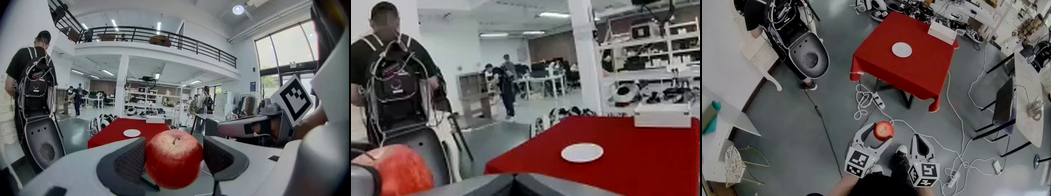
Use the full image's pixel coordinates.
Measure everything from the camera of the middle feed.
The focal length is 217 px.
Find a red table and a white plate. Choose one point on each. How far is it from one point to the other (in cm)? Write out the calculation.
Red table: at (645, 157), depth ≈ 65.2 cm
White plate: at (581, 155), depth ≈ 76.8 cm
Gap in the image plane ≈ 20.1 cm
Depth gap = 76.8 - 65.2 = 11.6 cm
Straight-line distance = √(gap in the image plane² + depth gap²) = √(20.1² + 11.6²) = 23.2 cm
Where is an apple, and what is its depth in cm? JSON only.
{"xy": [389, 170], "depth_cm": 14.3}
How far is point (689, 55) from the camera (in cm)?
605.6
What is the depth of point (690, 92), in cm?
219.0
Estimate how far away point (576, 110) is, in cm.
276.0
